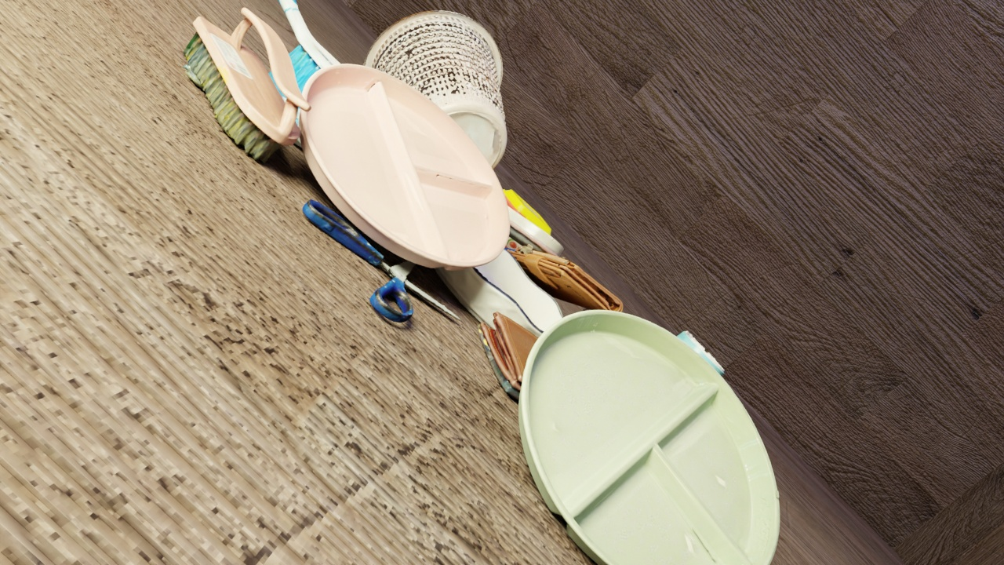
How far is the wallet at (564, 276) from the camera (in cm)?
87.7
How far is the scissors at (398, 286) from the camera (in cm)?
57.6
